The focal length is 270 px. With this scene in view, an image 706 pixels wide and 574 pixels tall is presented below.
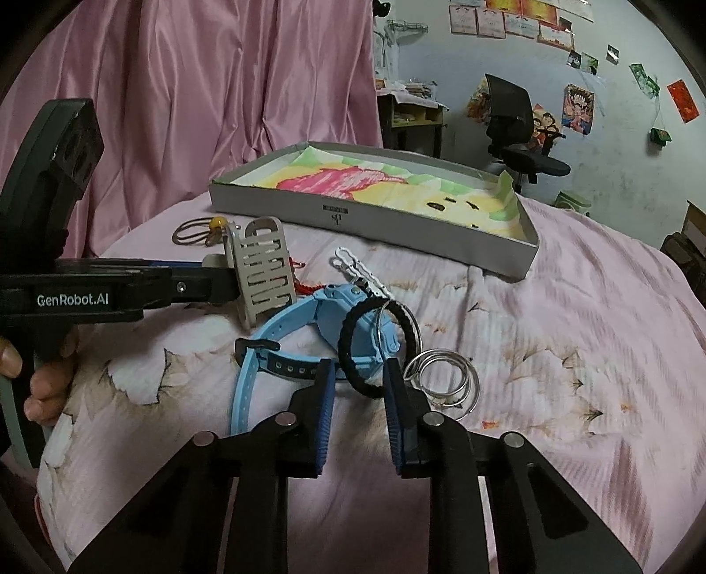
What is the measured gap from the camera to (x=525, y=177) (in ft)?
4.976

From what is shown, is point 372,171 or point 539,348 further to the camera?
point 372,171

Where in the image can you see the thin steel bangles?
(446,379)

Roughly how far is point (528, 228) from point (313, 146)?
37.9cm

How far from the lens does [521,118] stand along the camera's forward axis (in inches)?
42.74

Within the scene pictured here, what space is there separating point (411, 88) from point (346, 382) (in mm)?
1803

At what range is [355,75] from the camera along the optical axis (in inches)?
31.29

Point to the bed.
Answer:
(595,331)

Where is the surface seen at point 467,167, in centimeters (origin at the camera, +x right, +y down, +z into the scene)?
(18.4, -21.4, 38.2)

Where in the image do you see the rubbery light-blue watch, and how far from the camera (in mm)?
(322, 325), 151 mm

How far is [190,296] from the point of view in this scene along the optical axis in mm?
113

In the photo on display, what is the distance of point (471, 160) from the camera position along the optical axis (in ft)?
5.748

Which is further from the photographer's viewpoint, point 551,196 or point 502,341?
point 551,196

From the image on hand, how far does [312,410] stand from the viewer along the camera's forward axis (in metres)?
0.083

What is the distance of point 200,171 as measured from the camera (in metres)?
0.437

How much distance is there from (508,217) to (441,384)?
0.256m

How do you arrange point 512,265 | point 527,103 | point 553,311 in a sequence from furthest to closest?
1. point 527,103
2. point 512,265
3. point 553,311

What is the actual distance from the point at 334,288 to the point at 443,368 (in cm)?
7.6

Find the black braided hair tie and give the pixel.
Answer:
[375, 345]

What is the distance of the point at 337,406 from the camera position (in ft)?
0.410

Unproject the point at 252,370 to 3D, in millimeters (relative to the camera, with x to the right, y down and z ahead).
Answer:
(-48, 34, 118)
